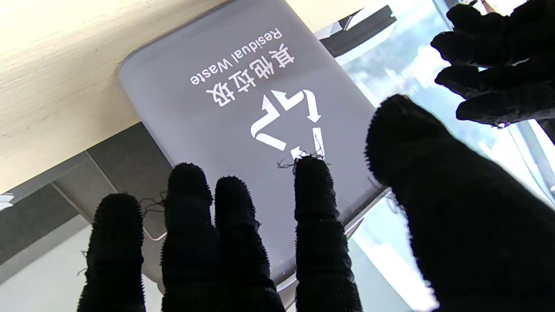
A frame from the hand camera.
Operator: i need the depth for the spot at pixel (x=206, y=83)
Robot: 26.6cm
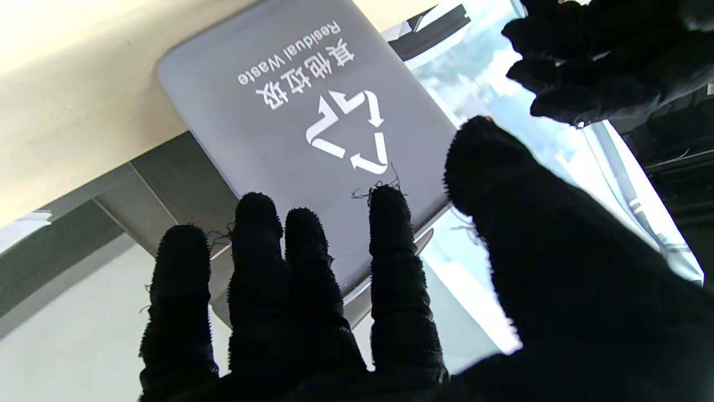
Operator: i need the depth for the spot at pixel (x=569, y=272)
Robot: 5.3cm
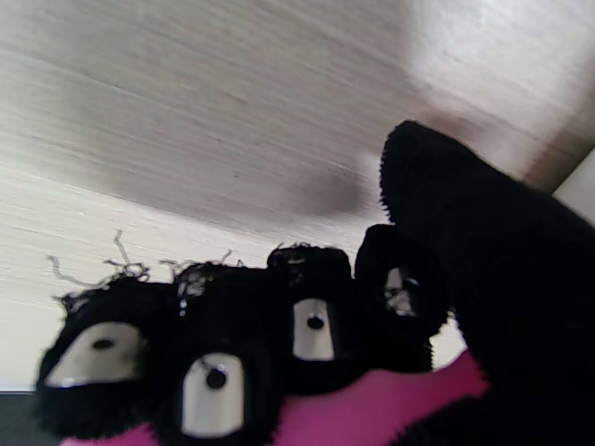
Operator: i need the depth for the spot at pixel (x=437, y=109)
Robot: 9.4cm
